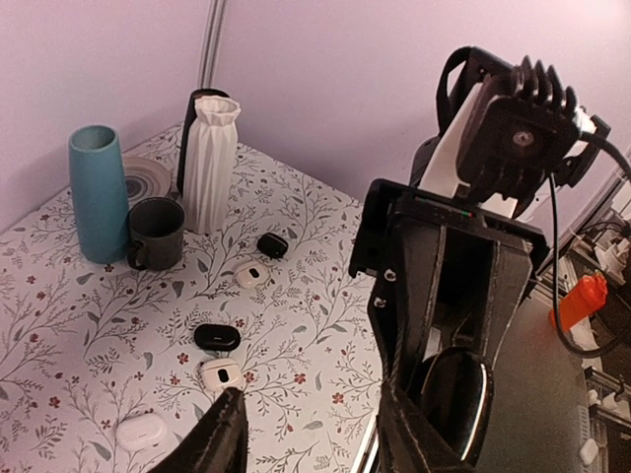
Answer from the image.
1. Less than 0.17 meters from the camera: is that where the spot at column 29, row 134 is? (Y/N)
N
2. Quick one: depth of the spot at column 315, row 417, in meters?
0.417 meters
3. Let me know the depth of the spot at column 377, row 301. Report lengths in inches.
6.6 inches
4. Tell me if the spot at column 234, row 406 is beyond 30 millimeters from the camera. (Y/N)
Y
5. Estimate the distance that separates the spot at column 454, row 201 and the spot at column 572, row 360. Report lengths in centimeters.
81.3 centimeters
